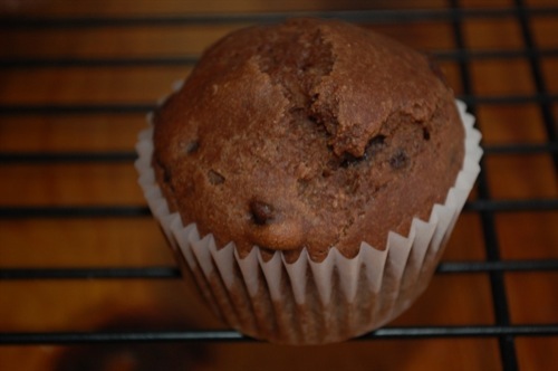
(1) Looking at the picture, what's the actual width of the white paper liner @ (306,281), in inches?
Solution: 2.4 inches
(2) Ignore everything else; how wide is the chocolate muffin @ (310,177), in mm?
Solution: 68 millimetres
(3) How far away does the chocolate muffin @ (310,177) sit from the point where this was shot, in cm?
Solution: 25.1 centimetres
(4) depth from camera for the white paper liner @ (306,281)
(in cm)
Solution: 25.7 centimetres
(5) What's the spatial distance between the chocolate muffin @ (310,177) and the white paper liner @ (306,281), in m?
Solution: 0.022 metres
